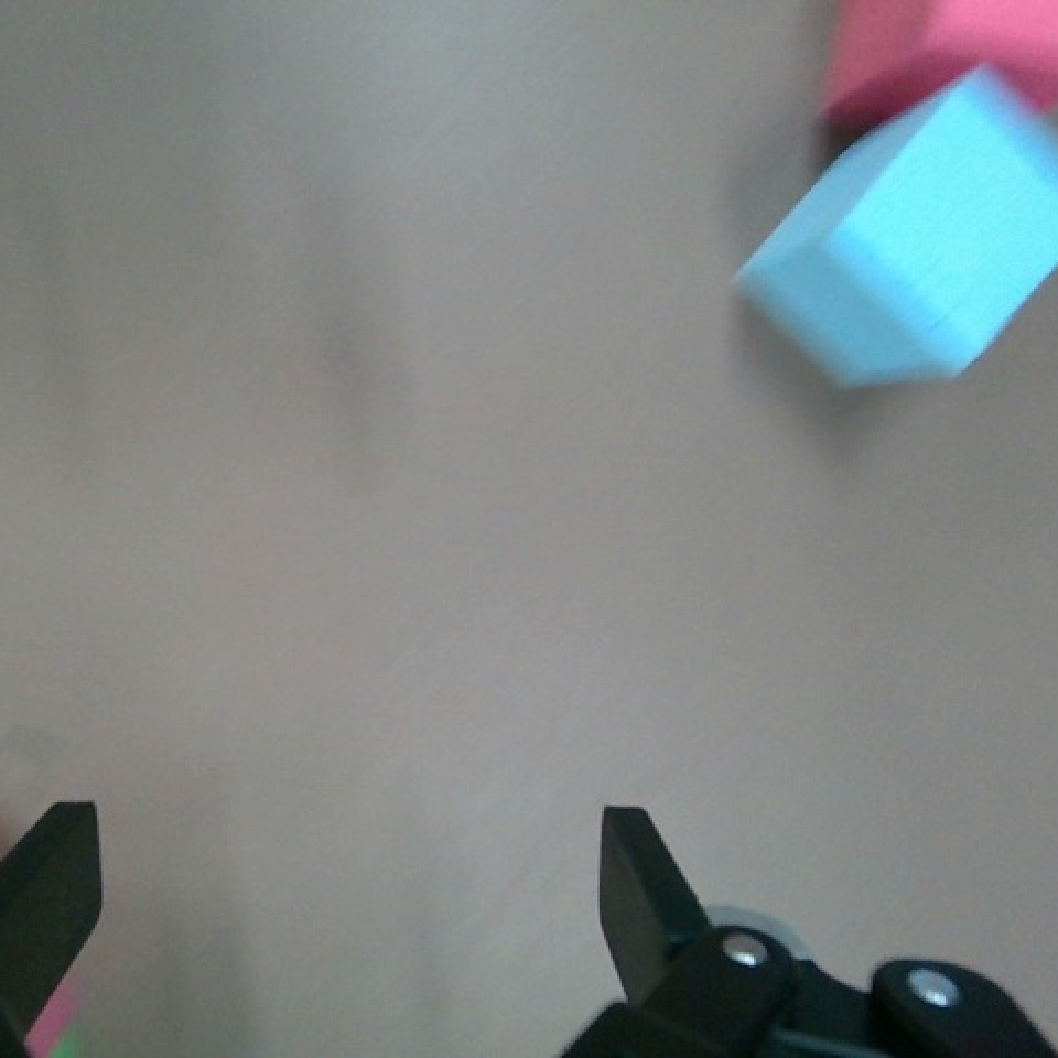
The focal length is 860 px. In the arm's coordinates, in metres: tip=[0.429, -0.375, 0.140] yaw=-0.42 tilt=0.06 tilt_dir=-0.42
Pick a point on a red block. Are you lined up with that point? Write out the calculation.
Red block: pixel (898, 49)
Going straight down, the gripper lands at: (350, 672)
Error right in the picture ≈ 0.175 m
Error up in the picture ≈ 0.201 m
Picture right, in the arm's axes = (cos(yaw), sin(yaw)) = (cos(-0.42), sin(-0.42)) = (0.913, -0.408)
Picture up, in the arm's axes = (-sin(yaw), cos(yaw)) = (0.408, 0.913)
Move = error right × picture right + error up × picture up = 0.175 × (0.913, -0.408) + 0.201 × (0.408, 0.913) = (0.242, 0.112) m
Target = tip + move = (0.429, -0.375) + (0.242, 0.112) = (0.671, -0.263) m
Length of the move = √(0.242² + 0.112²) = 0.267 m
Lined up (within 0.02 m)? 0.267 ≥ 0.02, so no
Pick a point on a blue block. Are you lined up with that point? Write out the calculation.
Blue block: pixel (922, 241)
Going straight down, the gripper lands at: (350, 672)
Error right in the picture ≈ 0.171 m
Error up in the picture ≈ 0.138 m
Picture right, in the arm's axes = (cos(yaw), sin(yaw)) = (cos(-0.42), sin(-0.42)) = (0.913, -0.408)
Picture up, in the arm's axes = (-sin(yaw), cos(yaw)) = (0.408, 0.913)
Move = error right × picture right + error up × picture up = 0.171 × (0.913, -0.408) + 0.138 × (0.408, 0.913) = (0.212, 0.056) m
Target = tip + move = (0.429, -0.375) + (0.212, 0.056) = (0.641, -0.319) m
Length of the move = √(0.212² + 0.056²) = 0.219 m
Lined up (within 0.02 m)? 0.219 ≥ 0.02, so no
